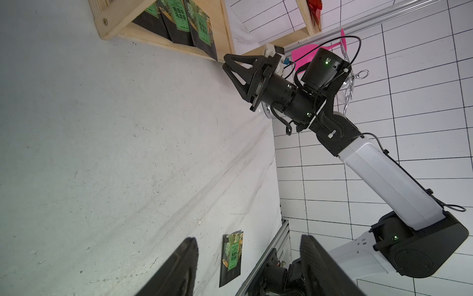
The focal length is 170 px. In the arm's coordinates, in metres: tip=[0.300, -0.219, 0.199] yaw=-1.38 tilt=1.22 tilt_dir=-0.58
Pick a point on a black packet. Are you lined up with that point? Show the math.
Black packet: at (176, 24)
Going straight down, the gripper lands at: (93, 222)
Gap right in the image ≈ 0.038 m
Gap up in the image ≈ 0.274 m
Image right, in the arm's axes = (cos(yaw), sin(yaw)) = (cos(-1.38), sin(-1.38)) = (0.190, -0.982)
Image up, in the arm's axes = (-sin(yaw), cos(yaw)) = (0.982, 0.190)
Move = gap right × image right + gap up × image up = 0.038 × (0.190, -0.982) + 0.274 × (0.982, 0.190) = (0.276, 0.015) m
Goal = tip + move = (0.300, -0.219) + (0.276, 0.015) = (0.576, -0.204) m
Length of the move = √(0.276² + 0.015²) = 0.276 m
Lined up (within 0.02 m)? 0.276 ≥ 0.02, so no
